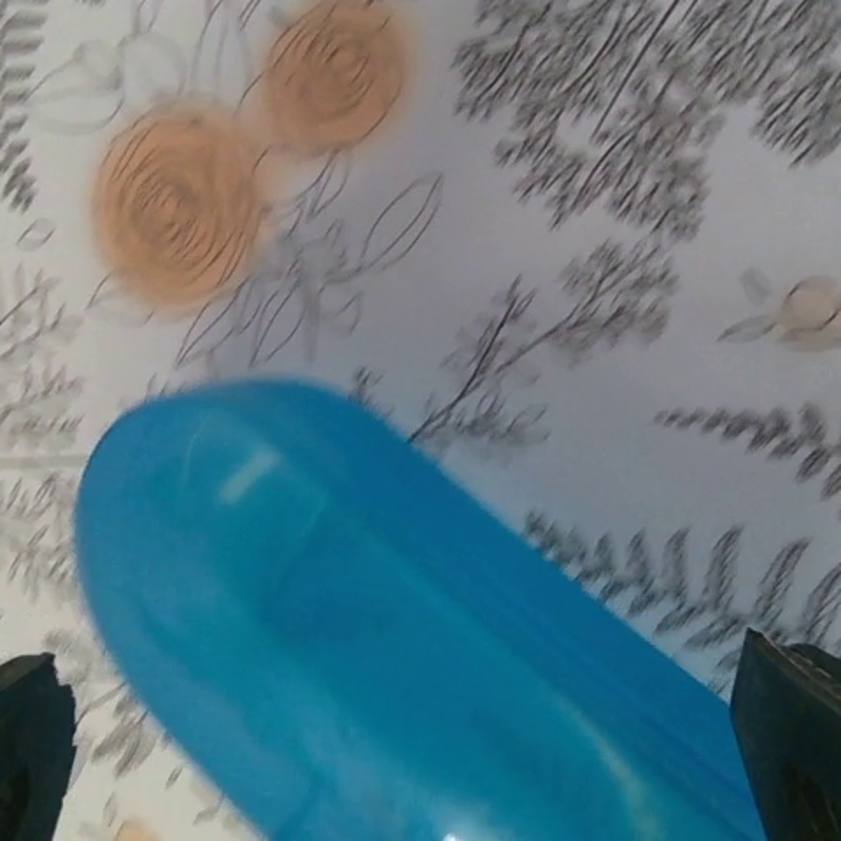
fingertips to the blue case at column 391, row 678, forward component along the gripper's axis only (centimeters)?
3.2 cm.
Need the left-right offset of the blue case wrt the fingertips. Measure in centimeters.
Left 0.5 cm.
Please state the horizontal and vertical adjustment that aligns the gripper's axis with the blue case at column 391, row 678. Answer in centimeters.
Left 0.5 cm, then down 2.8 cm.
